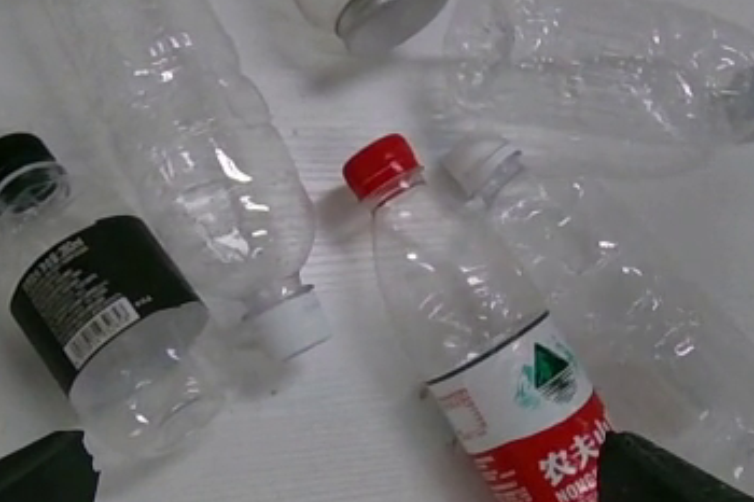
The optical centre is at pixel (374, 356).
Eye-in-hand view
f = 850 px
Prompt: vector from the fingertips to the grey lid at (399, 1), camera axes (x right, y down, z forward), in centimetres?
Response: (1.7, -17.0, 21.3)

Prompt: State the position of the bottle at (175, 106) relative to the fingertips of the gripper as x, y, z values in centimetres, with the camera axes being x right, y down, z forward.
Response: (-7.4, -11.7, 18.8)

